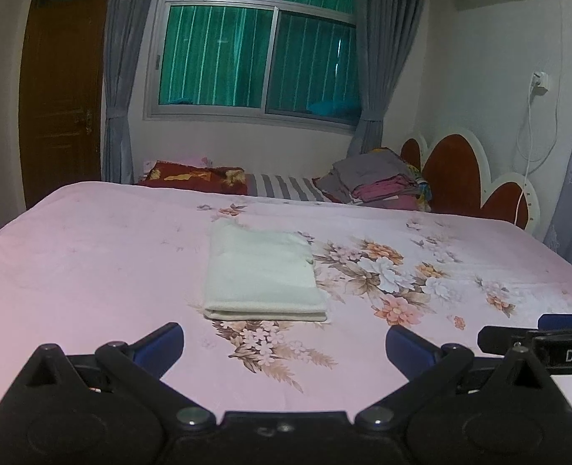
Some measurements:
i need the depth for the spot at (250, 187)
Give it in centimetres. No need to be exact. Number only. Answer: 195
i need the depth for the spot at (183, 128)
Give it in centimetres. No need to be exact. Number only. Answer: 210
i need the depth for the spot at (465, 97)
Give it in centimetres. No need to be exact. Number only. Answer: 162
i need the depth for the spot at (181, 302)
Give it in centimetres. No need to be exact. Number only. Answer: 46
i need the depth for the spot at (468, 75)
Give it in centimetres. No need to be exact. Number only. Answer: 156
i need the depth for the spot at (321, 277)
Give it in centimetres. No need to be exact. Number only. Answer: 59
